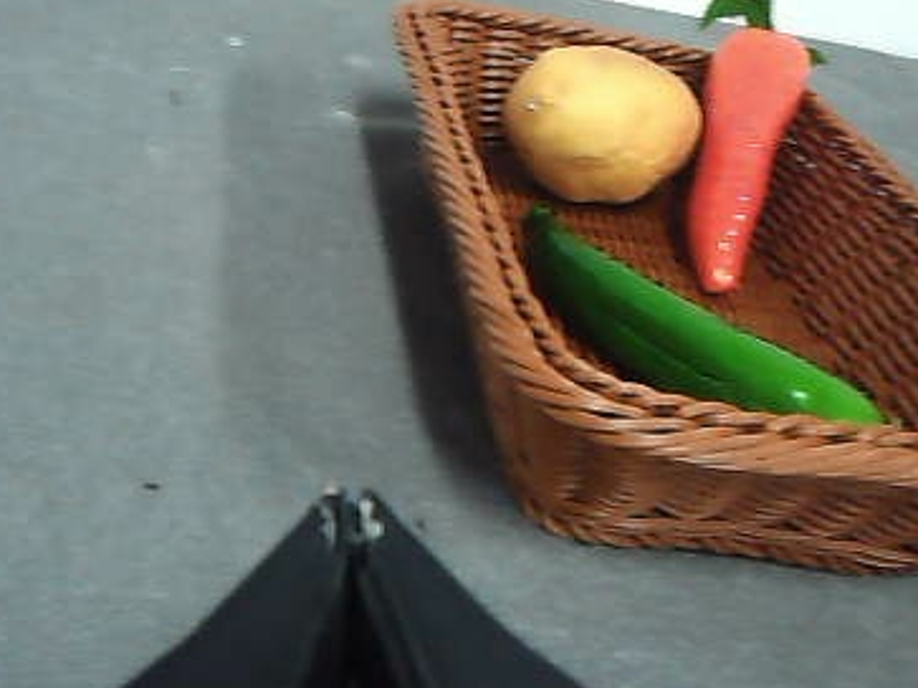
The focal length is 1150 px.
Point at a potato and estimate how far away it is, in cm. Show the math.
Location: (603, 120)
Edge pixels: (504, 125), (701, 125)
Size in the image = 701 - 504 = 197 px
Physical size ~ 8.0 cm
Depth = focal length * physical size / size in the image = 1150 * 8.0 / 197 = 46.7 cm
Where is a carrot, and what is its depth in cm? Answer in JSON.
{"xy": [742, 145], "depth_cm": 46.5}
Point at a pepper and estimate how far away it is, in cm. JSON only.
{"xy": [699, 342], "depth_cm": 35.1}
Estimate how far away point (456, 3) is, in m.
0.508
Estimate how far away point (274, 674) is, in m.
0.089
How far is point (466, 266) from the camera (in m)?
0.324
